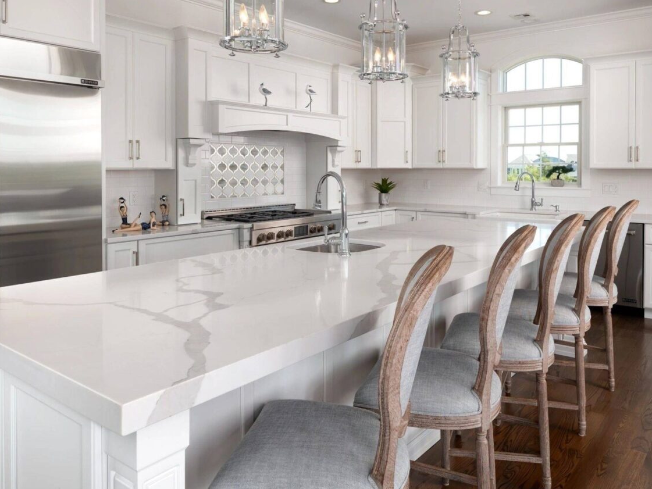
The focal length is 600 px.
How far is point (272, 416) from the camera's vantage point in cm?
164

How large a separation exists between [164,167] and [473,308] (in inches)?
100

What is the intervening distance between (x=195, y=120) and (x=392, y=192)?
3.51 m

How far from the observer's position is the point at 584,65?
6.09m

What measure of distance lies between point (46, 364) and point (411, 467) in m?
1.69

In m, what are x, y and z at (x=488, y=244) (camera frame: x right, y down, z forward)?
(0.84, 0.00, 3.13)

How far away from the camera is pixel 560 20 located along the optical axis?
6.10 meters

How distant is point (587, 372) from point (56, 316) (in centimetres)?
357

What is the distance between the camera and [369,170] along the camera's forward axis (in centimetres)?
738

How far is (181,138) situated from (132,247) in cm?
106

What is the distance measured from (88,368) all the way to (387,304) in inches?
34.9

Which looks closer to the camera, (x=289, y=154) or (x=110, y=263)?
(x=110, y=263)

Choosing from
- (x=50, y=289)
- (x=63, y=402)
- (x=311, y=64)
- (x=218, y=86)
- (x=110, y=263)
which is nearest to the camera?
(x=63, y=402)

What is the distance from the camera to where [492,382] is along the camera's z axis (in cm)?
200

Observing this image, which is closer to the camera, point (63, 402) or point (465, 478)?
point (63, 402)

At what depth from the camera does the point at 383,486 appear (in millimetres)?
1354

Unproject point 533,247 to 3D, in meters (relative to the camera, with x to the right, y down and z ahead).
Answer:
(1.05, 0.01, 3.06)

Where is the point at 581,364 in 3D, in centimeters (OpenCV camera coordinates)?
(128, 60, 305)

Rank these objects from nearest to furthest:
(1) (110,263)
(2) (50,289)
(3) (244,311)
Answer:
(3) (244,311), (2) (50,289), (1) (110,263)

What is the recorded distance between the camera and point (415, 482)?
2.61 meters

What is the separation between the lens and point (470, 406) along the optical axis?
188 centimetres

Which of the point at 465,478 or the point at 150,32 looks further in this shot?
the point at 150,32

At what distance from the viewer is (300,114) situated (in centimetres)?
549
